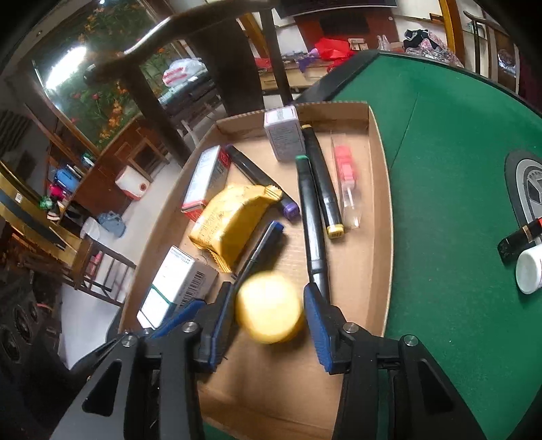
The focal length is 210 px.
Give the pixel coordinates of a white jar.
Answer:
(529, 270)

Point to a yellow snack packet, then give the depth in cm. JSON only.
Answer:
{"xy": [230, 219], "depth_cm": 15.6}

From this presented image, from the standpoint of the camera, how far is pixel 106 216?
6.161 feet

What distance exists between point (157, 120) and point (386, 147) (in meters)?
0.309

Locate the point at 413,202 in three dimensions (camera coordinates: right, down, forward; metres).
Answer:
(0.127, -0.027, 0.149)

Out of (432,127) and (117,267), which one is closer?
(432,127)

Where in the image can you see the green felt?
(457,169)

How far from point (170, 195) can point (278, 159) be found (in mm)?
125

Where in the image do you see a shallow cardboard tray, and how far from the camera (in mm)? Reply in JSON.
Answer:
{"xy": [383, 189], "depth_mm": 134}

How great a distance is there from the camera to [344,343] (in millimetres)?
73

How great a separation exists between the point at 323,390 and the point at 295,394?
0.019 meters

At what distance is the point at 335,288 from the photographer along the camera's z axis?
0.138 meters

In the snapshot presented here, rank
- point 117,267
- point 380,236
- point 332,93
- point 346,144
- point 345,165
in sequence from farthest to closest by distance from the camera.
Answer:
point 117,267
point 332,93
point 346,144
point 345,165
point 380,236

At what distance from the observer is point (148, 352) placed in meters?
0.064

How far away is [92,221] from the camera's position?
1844 mm

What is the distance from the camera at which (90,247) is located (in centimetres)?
118.6

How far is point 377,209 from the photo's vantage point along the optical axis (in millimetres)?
144

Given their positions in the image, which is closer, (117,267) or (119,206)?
(117,267)

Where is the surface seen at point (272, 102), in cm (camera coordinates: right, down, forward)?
(5.9, -150.3, 205.6)

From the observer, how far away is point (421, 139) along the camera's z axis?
0.574ft

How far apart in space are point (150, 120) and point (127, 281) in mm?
1740
